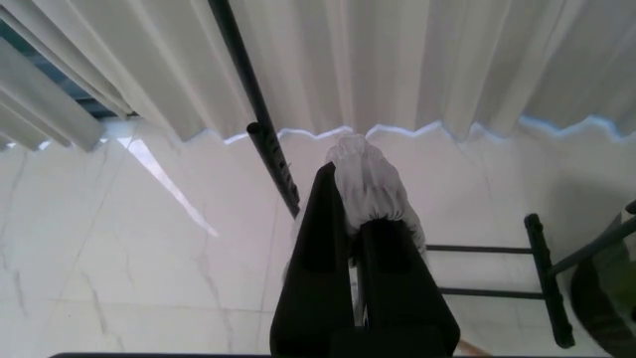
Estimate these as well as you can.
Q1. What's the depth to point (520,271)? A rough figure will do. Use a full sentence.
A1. Point (520,271) lies at roughly 3 feet from the camera.

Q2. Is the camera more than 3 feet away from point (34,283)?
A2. Yes

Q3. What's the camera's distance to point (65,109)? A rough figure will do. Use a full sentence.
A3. The distance from the camera to point (65,109) is 5 feet.

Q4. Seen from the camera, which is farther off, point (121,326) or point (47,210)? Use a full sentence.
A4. In this photo, of point (121,326) and point (47,210), the more distant one is point (47,210).

